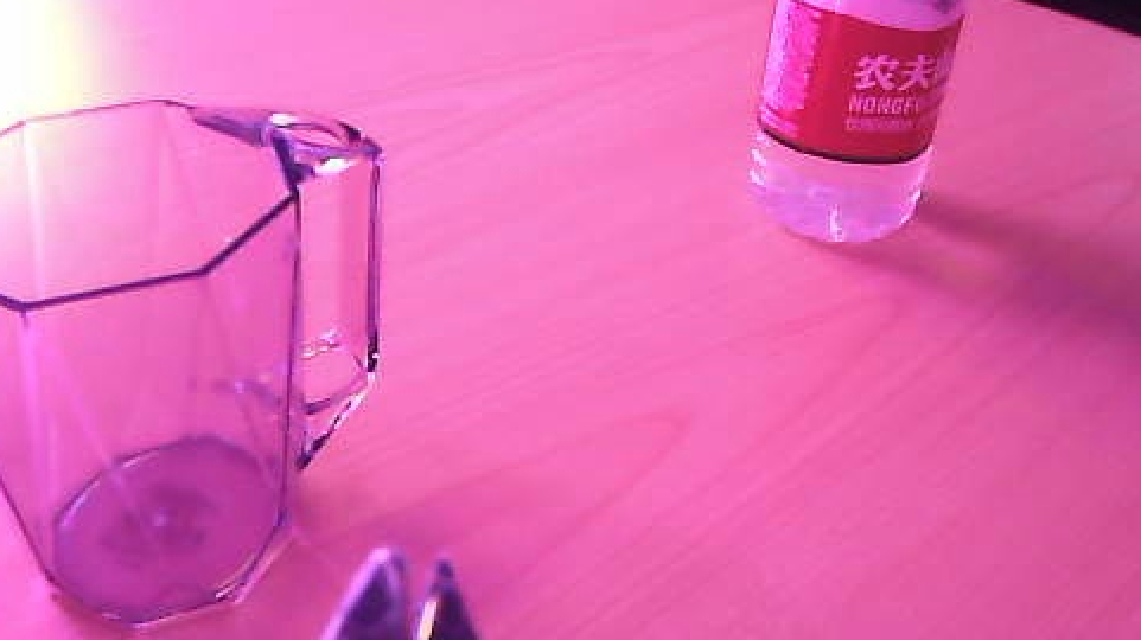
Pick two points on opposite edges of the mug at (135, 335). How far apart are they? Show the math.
Real size ≈ 12.3 cm
Opposite edges: (132, 624), (138, 103)
Size in pixels = √((138 - 132)² + (624 - 103)²) = 521 px
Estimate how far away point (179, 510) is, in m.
0.235
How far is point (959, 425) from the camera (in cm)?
32.1
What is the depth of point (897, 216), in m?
0.398
